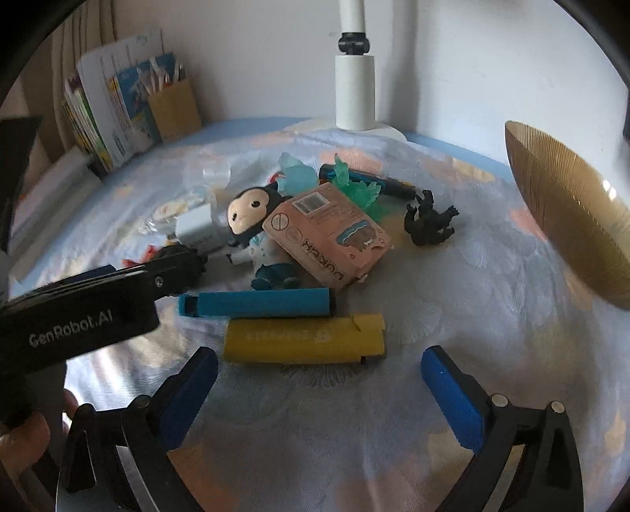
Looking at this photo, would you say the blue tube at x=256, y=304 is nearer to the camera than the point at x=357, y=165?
yes

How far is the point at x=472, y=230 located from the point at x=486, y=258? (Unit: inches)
1 inch

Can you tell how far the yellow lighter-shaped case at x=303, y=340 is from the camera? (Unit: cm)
11 centimeters

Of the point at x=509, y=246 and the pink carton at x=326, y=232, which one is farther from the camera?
the point at x=509, y=246

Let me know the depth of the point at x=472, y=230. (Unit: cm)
17 centimeters

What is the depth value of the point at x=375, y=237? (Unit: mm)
138 millimeters

